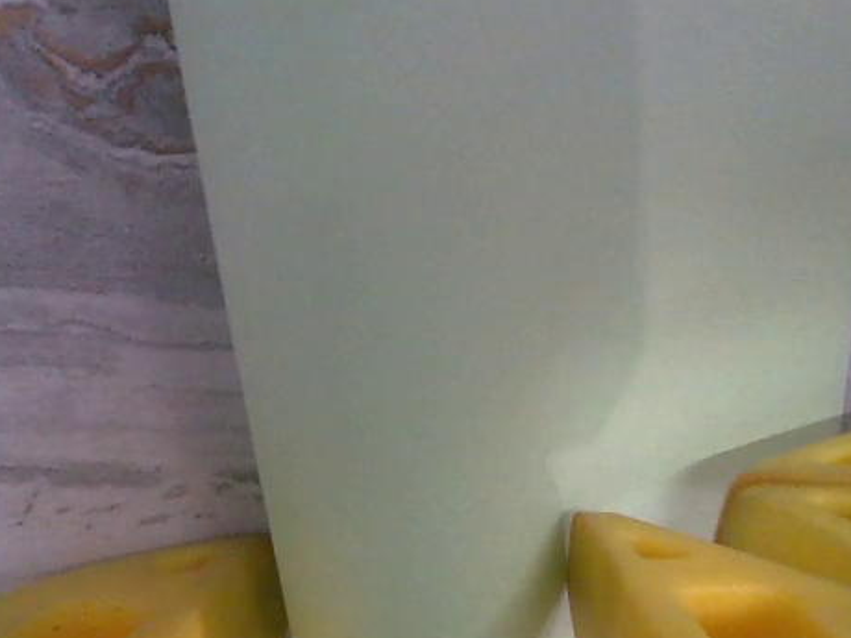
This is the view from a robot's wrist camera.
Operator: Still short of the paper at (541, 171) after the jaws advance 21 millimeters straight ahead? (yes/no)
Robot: No.
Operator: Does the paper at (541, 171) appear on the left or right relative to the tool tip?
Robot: right
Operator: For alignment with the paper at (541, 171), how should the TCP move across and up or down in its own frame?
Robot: Right by 14 millimeters, up by 48 millimeters.
